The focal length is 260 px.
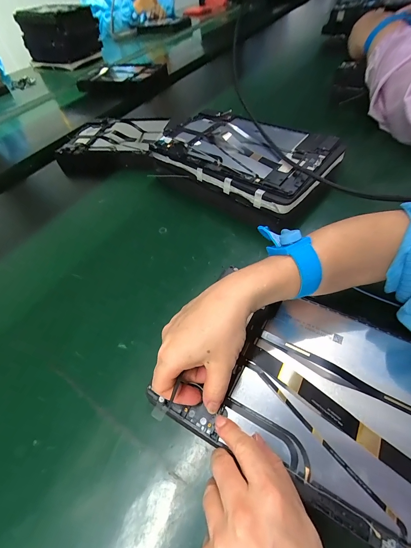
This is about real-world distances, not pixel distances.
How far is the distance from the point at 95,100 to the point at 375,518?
104.7 cm

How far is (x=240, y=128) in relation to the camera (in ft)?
1.269

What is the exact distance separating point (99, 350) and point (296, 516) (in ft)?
0.694

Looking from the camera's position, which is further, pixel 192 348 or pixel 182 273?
pixel 182 273

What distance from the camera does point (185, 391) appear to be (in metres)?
0.203

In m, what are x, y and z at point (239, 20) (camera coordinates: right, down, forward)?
(0.161, -1.199, 1.239)

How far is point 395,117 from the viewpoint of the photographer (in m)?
0.424

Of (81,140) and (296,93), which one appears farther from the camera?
(296,93)

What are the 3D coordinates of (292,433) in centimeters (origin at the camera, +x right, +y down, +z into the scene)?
(6.5, 11.8, 19.3)

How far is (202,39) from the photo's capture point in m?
1.329

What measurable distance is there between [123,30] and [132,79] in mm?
667

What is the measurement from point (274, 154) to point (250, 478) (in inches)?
13.99

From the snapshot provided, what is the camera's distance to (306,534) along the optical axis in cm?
13.7

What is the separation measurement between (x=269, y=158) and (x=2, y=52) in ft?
7.637

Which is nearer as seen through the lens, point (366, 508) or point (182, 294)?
point (366, 508)

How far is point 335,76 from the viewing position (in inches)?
20.85

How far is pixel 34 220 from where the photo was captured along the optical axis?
1293 millimetres

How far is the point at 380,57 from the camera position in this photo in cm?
47.8

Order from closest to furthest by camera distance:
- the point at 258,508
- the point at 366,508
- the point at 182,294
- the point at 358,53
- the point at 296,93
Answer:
the point at 258,508, the point at 366,508, the point at 182,294, the point at 358,53, the point at 296,93

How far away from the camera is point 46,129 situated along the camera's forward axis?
1.125 m

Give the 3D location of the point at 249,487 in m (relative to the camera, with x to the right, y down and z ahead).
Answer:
(0.025, 0.118, 0.145)

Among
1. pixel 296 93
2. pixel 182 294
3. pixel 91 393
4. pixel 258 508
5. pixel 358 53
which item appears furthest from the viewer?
pixel 296 93
